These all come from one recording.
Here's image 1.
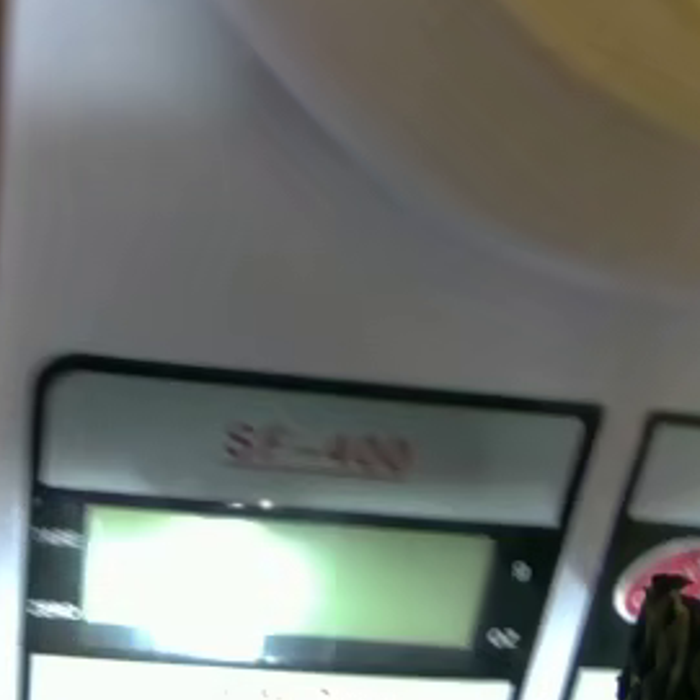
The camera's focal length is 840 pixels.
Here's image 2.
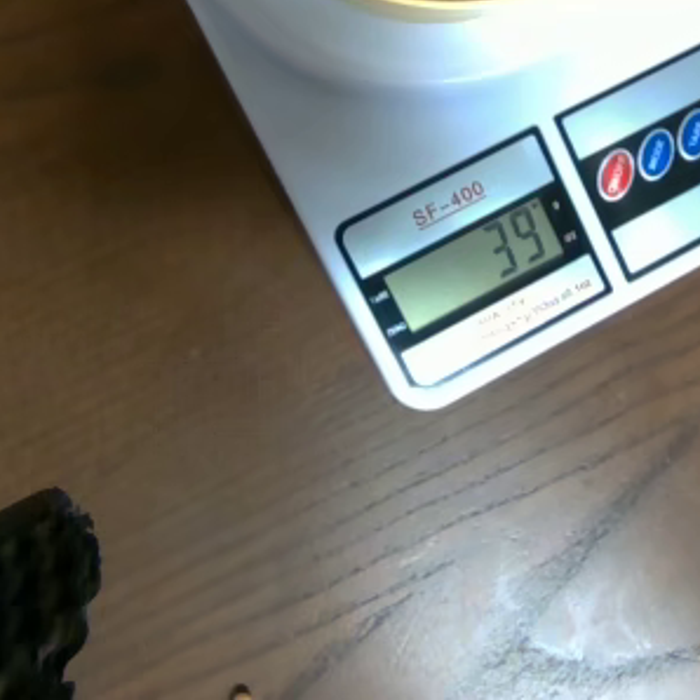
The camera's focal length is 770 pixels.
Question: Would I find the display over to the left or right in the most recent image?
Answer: right

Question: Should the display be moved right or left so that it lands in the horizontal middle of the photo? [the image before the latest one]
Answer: right

